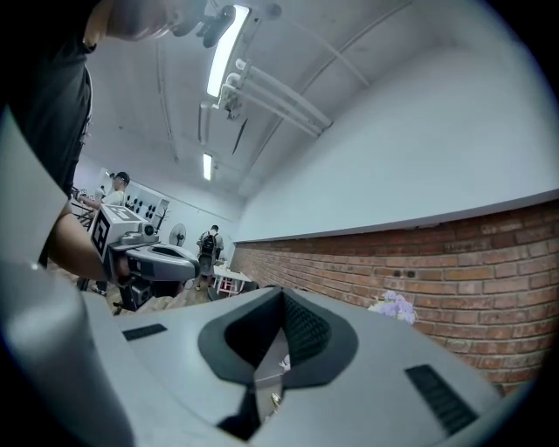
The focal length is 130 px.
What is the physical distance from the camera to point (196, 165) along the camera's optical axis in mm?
3732

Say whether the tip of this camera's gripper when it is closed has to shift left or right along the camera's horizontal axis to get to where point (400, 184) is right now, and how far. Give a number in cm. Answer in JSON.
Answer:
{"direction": "right", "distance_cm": 60.4}

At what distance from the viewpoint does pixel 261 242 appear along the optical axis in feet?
7.408

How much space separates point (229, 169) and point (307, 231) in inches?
126.24

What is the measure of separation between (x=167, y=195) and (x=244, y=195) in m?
2.580

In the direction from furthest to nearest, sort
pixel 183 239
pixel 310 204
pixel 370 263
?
pixel 183 239 > pixel 310 204 > pixel 370 263

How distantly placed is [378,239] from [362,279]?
251 mm

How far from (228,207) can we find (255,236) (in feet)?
8.758

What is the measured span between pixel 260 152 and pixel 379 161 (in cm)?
229.6

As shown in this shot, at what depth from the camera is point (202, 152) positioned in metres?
3.085

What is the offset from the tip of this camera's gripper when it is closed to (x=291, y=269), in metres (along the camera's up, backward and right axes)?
(-0.395, -1.168, 0.102)

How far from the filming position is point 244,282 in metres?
2.006

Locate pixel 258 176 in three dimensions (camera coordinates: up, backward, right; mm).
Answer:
(1235, -3265, -589)

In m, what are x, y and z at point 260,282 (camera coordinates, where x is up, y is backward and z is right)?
(-0.809, -1.740, -0.293)

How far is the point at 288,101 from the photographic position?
1264mm

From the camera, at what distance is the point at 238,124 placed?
1588mm

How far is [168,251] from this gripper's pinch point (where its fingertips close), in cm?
18.9

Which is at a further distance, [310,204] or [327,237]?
[310,204]

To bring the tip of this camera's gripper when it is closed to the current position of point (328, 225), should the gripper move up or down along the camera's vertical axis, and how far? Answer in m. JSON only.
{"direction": "up", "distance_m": 0.045}

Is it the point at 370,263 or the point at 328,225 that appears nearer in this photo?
the point at 370,263

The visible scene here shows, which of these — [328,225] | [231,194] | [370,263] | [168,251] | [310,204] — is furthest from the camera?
[231,194]

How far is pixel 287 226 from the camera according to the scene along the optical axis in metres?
1.375

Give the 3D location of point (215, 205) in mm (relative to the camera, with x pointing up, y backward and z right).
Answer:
(639, -4150, -2242)

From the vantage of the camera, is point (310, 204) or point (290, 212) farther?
point (290, 212)

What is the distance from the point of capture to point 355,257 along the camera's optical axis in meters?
0.755

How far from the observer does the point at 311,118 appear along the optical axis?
4.425 feet

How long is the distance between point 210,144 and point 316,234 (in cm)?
245.1
